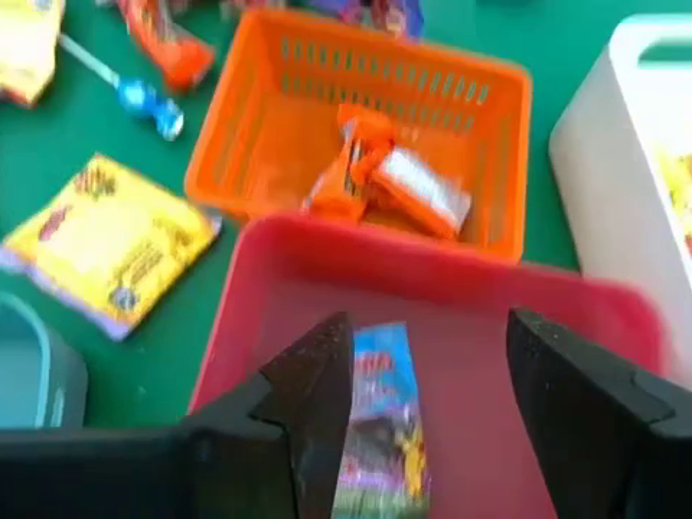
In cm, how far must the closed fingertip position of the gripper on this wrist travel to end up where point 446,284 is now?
12.1

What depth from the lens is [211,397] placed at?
0.18 meters

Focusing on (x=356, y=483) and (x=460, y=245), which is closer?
(x=356, y=483)

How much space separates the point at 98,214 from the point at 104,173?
25 mm

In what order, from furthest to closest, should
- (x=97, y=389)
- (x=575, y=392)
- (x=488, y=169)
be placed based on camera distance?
(x=488, y=169) > (x=97, y=389) > (x=575, y=392)

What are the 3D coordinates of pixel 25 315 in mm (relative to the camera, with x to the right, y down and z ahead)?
(-116, 20, 178)

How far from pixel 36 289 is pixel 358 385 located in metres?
0.17

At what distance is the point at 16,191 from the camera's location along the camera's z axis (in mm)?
257

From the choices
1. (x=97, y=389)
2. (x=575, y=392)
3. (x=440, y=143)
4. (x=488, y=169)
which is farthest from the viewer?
(x=440, y=143)

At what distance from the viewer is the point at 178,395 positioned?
0.23m

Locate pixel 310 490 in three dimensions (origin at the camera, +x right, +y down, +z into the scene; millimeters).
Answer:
(-5, 35, 72)

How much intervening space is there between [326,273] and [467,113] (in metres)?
0.13

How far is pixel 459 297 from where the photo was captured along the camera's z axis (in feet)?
0.78

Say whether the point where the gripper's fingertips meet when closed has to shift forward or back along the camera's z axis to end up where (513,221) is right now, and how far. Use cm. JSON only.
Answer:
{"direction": "forward", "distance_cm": 10.6}

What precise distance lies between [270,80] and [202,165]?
0.09 metres

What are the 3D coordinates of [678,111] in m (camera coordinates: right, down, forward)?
(0.210, -0.093, 0.278)

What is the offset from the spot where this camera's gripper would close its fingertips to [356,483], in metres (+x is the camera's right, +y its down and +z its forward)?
(-0.014, 0.080, 0.096)

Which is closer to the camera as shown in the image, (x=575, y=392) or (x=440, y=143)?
(x=575, y=392)

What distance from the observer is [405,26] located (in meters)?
0.31

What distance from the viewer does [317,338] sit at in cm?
8.9

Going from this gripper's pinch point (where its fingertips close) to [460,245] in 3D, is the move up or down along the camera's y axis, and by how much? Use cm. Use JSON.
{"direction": "up", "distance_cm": 2.6}

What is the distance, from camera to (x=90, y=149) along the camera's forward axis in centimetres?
26.8

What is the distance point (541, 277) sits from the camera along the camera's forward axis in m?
0.20

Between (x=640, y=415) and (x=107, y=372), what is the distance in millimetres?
234

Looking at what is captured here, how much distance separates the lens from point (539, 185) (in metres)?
0.29

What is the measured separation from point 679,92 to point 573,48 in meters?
0.09

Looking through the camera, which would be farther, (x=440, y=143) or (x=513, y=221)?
(x=440, y=143)
